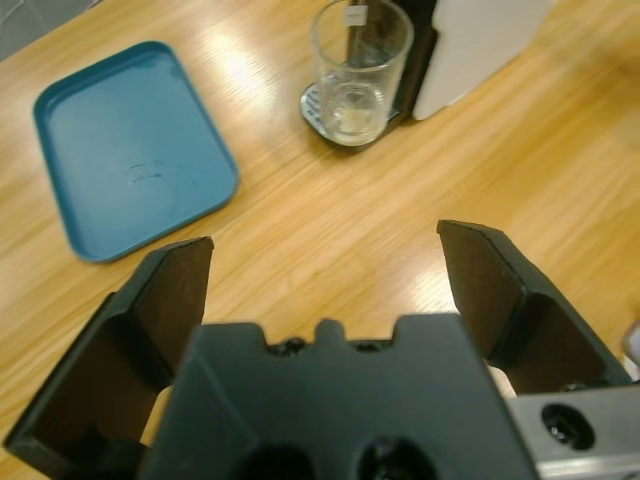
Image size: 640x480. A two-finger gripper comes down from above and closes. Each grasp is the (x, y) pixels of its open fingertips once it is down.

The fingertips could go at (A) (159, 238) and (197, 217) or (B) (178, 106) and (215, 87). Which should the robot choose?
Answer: B

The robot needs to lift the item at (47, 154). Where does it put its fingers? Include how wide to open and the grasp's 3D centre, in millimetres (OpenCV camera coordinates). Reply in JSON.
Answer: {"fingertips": [[191, 115], [215, 104]], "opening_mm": 28, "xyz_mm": [-133, -162, 322]}

